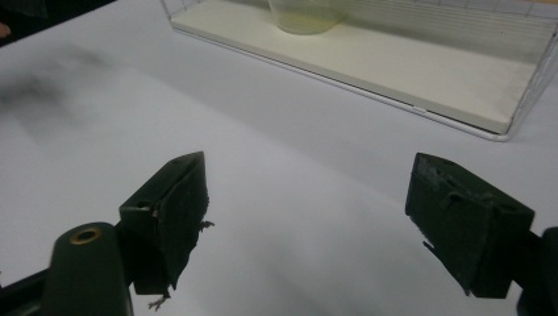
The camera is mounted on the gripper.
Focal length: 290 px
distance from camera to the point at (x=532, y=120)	20.2 cm
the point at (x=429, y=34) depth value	26.7 cm
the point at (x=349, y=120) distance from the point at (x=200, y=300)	16.4 cm
